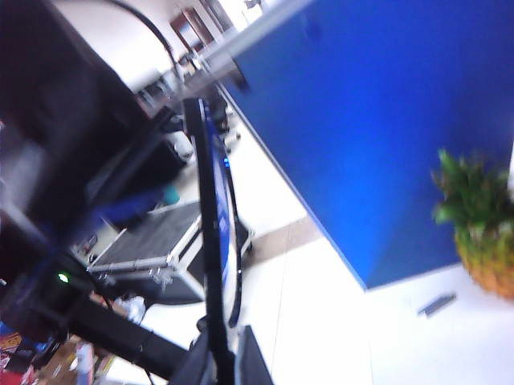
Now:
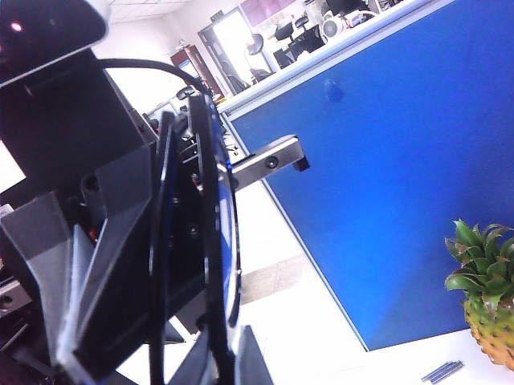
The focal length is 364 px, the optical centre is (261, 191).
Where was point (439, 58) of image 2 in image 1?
out of view
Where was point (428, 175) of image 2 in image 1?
[413, 109]
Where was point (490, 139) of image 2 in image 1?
[474, 66]
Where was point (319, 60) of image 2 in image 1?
out of view
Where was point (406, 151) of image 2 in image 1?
[390, 87]
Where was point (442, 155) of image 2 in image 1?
[426, 87]
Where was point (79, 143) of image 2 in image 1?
moved
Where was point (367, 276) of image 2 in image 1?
[359, 217]
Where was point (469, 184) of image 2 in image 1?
[455, 115]
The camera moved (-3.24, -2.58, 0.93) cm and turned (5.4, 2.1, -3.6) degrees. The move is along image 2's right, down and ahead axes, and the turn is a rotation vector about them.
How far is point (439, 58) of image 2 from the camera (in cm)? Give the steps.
Match in image 1: out of view, so can't triangulate
Depth by eye ≈ 39.4 cm
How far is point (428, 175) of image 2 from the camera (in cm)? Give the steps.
Match in image 1: (413, 109)
Lens distortion: small
Without the rotation = (413, 109) rotated by (-5.4, -2.1, 3.6) degrees = (399, 154)
Parallax in x = 399 - 428 = -29 px
Pixels from centre = 399 - 261 = 138 px
Depth = (focal length · move right - pixels from centre · move ahead) / parallax = (364 · (-3.24) - 138 · 0.93) / (-29) = (-1179.36 - 128.34) / (-29) = -1307.7 / (-29) = 45.1 cm
